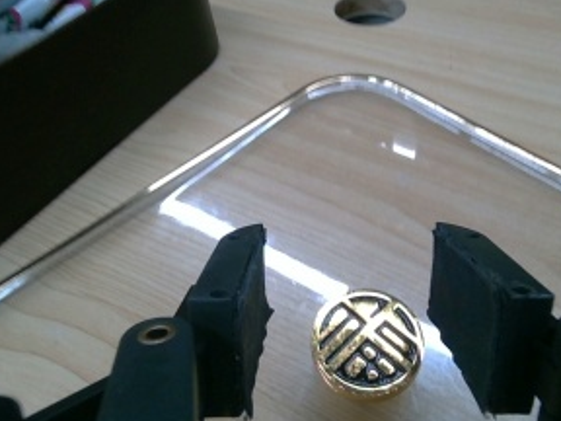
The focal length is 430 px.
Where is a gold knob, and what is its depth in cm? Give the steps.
Position in the image: (365, 344)
Endpoints: (312, 344), (423, 344)
Apparent size = 423 - 312 = 111 px
Physical size ~ 3.6 cm
Distance = focal length * physical size / apparent size = 430 * 3.6 / 111 = 13.9 cm
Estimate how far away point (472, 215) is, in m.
0.184
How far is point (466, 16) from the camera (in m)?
0.282
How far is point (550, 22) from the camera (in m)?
0.271
